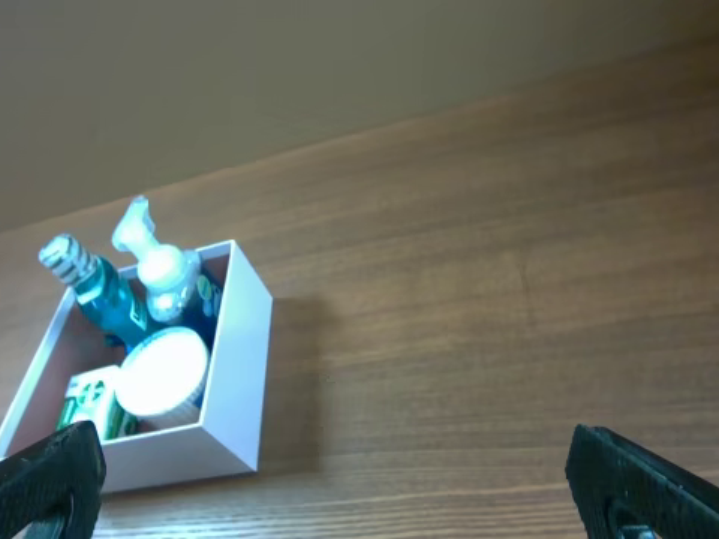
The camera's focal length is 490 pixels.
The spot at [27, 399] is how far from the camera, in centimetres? 41.4 cm.
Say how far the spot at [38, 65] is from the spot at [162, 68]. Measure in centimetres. 16.3 cm.
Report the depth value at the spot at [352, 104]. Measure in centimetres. 67.5 cm.
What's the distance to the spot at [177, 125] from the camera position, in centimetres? 69.1 cm.
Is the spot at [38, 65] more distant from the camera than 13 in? Yes.
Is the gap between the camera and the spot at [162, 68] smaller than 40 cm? No.
